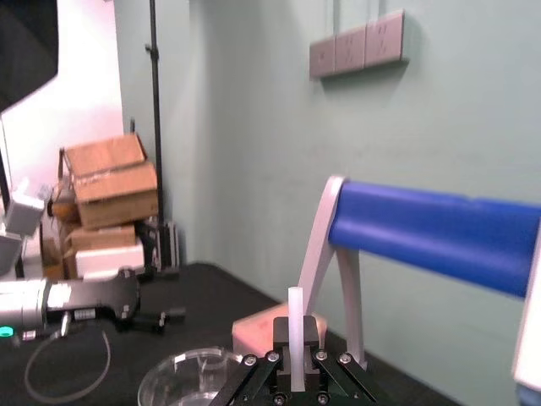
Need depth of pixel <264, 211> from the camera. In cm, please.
Roughly 114.8 cm from the viewpoint.
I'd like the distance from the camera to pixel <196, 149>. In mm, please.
1506 mm from the camera.
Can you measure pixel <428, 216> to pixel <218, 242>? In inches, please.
Close to 48.2 in.
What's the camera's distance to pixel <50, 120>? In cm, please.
That's 220.8 cm.
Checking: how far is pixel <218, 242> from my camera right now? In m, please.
It's 1.447 m away.
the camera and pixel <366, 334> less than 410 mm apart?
No.
